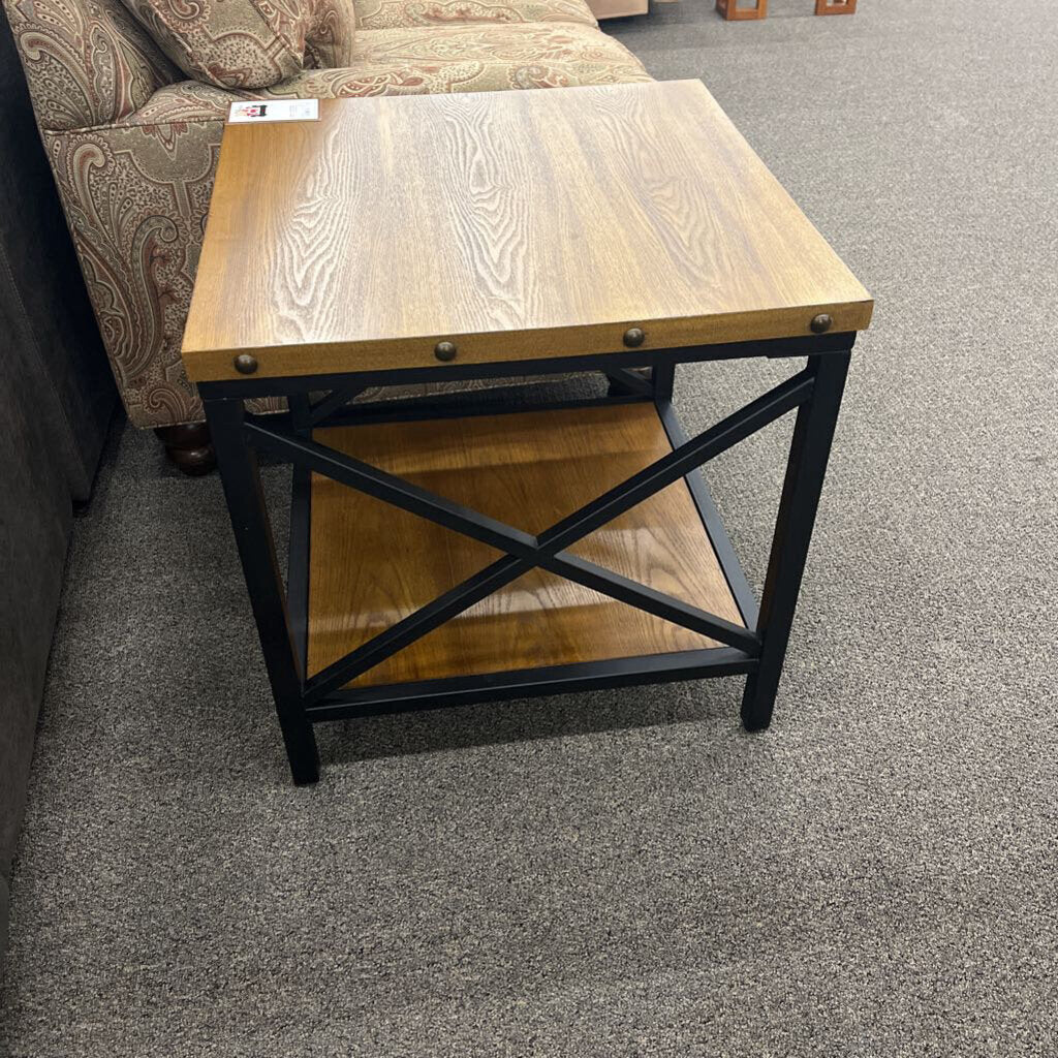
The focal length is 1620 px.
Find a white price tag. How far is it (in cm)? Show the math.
Position in the image: (273, 112)
Endpoints: (227, 114), (318, 109)
Apparent span = sqrt((318 - 227)^2 + (114 - 109)^2) = 91 px
Actual span: about 10.4 cm
Distance from the camera = focal length * actual span / apparent span = 1620 * 10.4 / 91 = 185.1 cm
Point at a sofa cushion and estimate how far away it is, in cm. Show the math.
Position in the image: (483, 60)
Endpoints: (276, 89), (631, 54)
Apparent span = sqrt((631 - 276)^2 + (89 - 54)^2) = 357 px
Actual span: about 49.0 cm
Distance from the camera = focal length * actual span / apparent span = 1620 * 49.0 / 357 = 222.4 cm
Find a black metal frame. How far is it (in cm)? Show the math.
Position in the image: (511, 539)
Endpoints: (241, 561), (818, 497)
Apparent span = sqrt((818 - 241)^2 + (561 - 497)^2) = 581 px
Actual span: about 57.6 cm
Distance from the camera = focal length * actual span / apparent span = 1620 * 57.6 / 581 = 160.6 cm
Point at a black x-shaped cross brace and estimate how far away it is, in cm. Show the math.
Position in the image: (531, 543)
Endpoints: (256, 446), (810, 392)
Apparent span = sqrt((810 - 256)^2 + (446 - 392)^2) = 557 px
Actual span: about 54.3 cm
Distance from the camera = focal length * actual span / apparent span = 1620 * 54.3 / 557 = 157.9 cm
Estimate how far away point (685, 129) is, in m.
1.785
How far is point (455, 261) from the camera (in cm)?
153.2
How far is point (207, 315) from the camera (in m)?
1.457
